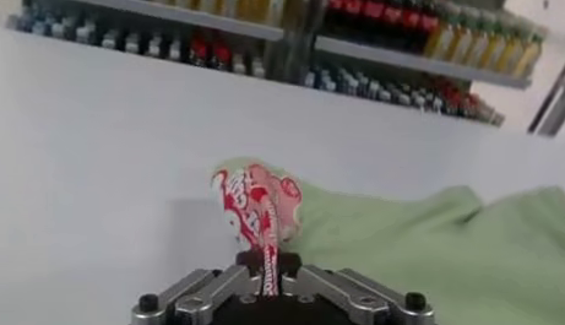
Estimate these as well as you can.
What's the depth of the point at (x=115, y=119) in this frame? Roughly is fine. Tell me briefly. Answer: Roughly 14 inches from the viewpoint.
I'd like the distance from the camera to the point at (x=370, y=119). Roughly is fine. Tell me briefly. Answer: Looks like 21 inches.
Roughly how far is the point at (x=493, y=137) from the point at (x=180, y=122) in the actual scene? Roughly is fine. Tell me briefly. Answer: I'd say 18 inches.
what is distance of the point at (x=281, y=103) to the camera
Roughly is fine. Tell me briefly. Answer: 20 inches or so.
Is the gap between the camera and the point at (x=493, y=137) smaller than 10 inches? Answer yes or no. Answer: No.
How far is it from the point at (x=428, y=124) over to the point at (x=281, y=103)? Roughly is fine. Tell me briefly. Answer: Around 9 inches.
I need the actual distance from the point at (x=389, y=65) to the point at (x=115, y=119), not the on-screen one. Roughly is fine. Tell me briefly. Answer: My estimate is 62 inches.
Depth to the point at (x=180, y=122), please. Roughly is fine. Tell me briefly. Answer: 15 inches or so.
